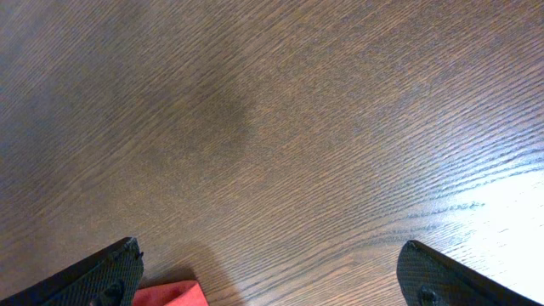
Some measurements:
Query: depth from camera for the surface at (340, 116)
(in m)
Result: 0.197 meters
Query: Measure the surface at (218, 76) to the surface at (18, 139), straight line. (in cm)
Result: 21.7 centimeters
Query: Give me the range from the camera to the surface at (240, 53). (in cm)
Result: 20.6 centimeters
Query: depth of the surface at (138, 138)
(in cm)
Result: 23.6 centimeters
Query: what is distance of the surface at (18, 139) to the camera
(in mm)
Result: 265 millimeters
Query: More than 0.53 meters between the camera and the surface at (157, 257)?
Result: no
